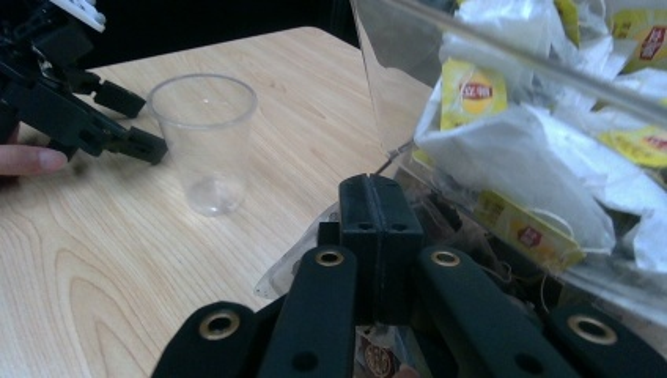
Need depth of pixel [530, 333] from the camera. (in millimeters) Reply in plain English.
Pixel [530, 333] is at a depth of 52 mm.
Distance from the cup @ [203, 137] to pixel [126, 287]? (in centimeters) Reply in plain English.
The distance of pixel [126, 287] from the cup @ [203, 137] is about 11.1 cm.
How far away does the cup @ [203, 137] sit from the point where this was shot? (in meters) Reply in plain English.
The cup @ [203, 137] has a depth from the camera of 0.217 m.
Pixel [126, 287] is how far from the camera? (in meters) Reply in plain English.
Seen from the camera, pixel [126, 287] lies at a depth of 0.224 m.
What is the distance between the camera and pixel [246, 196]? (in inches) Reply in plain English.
The camera sees pixel [246, 196] at a depth of 11.7 in.
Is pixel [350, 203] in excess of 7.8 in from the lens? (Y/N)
N
